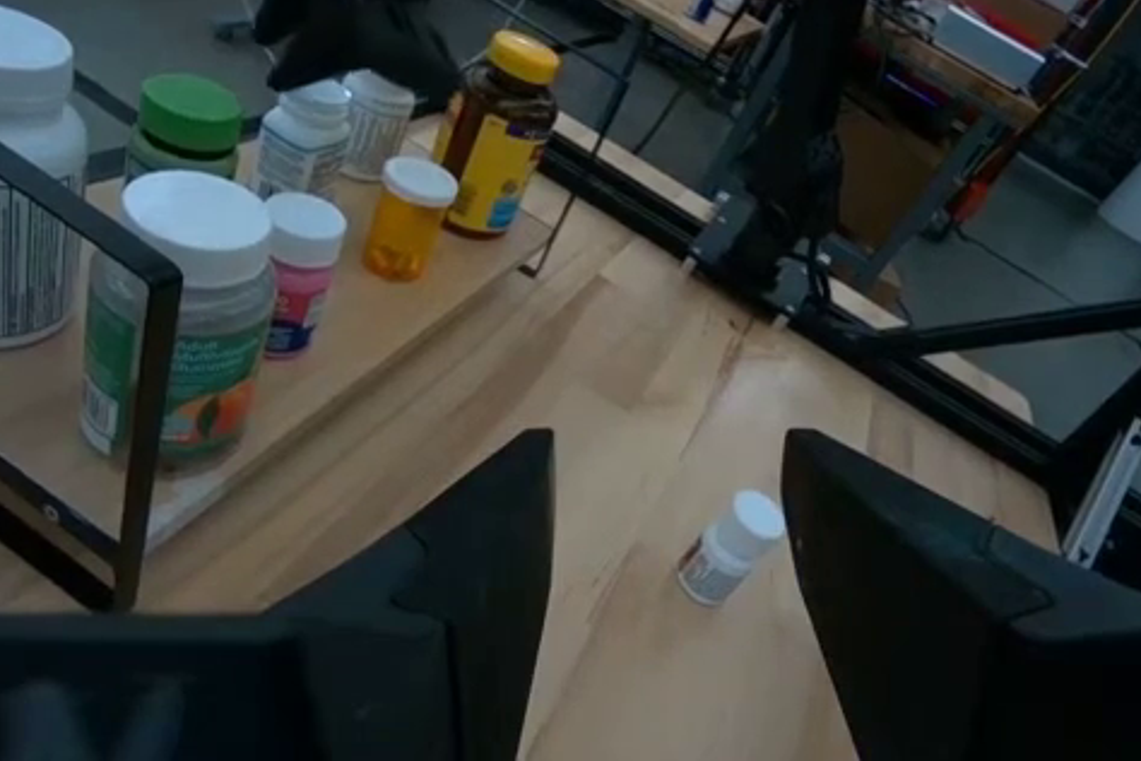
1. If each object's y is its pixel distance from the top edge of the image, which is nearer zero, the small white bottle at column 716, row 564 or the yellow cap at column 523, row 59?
The yellow cap.
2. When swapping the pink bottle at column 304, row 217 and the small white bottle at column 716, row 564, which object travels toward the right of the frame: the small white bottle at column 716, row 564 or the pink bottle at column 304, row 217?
The pink bottle.
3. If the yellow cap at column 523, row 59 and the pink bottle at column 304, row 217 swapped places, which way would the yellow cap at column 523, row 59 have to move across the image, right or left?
Left.
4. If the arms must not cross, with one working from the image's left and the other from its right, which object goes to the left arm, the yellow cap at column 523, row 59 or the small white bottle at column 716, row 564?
The yellow cap.
